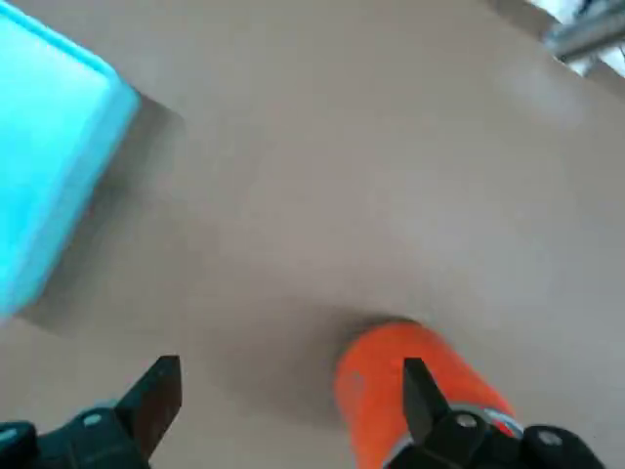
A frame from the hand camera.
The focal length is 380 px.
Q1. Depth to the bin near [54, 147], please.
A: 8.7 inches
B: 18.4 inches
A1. B: 18.4 inches

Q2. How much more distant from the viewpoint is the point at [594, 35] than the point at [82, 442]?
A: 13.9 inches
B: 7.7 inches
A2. A: 13.9 inches

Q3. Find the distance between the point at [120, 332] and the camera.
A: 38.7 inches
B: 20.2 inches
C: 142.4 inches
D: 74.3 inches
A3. B: 20.2 inches

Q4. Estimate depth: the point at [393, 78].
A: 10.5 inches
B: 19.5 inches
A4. B: 19.5 inches

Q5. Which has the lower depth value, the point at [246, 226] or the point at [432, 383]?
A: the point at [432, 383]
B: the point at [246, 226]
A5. A: the point at [432, 383]

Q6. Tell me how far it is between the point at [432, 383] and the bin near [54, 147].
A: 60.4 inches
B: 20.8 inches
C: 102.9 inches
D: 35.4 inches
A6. B: 20.8 inches

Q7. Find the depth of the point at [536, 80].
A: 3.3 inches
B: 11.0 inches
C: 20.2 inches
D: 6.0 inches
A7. C: 20.2 inches

